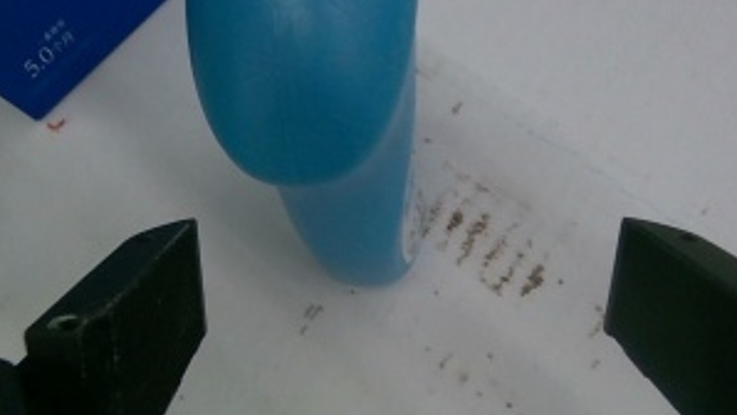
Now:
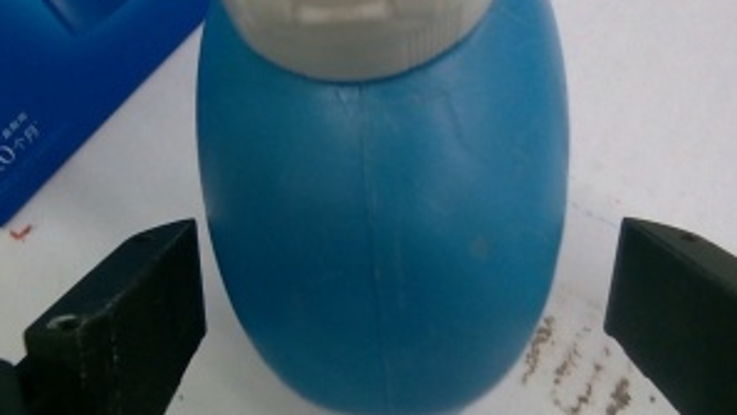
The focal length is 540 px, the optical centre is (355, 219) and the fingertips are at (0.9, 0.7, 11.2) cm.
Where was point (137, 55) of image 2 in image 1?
out of view
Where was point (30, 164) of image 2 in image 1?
[66, 64]
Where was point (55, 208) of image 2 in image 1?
[85, 106]
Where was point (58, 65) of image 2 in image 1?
out of view
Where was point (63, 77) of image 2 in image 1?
out of view
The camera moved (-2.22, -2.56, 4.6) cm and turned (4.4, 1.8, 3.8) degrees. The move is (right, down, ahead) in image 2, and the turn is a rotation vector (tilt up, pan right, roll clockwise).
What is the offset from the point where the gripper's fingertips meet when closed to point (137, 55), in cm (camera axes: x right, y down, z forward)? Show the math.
Same point in image 1: out of view, so can't triangulate
Depth by eye ≈ 26.6 cm
Right of the camera = (x - centre x) × depth / focal length = (137 - 355) × 26.6 / 540 = -10.7 cm
Down from the camera = (y - centre y) × depth / focal length = (55 - 219) × 26.6 / 540 = -8.1 cm
From the fingertips = (right, down, depth) - fingertips = (-10.7, -8.1, 26.6) - (0.9, 0.7, 11.2) = (-11.6, -8.8, 15.4) cm
If I closed now, would that point be between the fingertips? no
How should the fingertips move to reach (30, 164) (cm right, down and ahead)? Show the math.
Same point in image 1: (66, 64)
Lens distortion: small
With the camera's turn undone = (66, 64) rotated by (-4.4, -1.8, -3.8) degrees = (41, 126)
Shift in y = 126 - 164 = -38 px
Pixels from centre = 126 - 219 = -93 px
Depth = (focal length × move down - pixels from centre × move ahead) / shift = (540 × (-2.56) - (-93) × 4.6) / (-38) = (-1382.4 - (-427.8)) / (-38) = -954.6 / (-38) = 25.1 cm
Right of the camera = (x - centre x) × depth / focal length = (30 - 355) × 25.1 / 540 = -15.1 cm
Down from the camera = (y - centre y) × depth / focal length = (164 - 219) × 25.1 / 540 = -2.6 cm
From the fingertips = (right, down, depth) - fingertips = (-15.1, -2.6, 25.1) - (0.9, 0.7, 11.2) = (-16.0, -3.3, 13.9) cm
If I closed now, would that point be between the fingertips? no
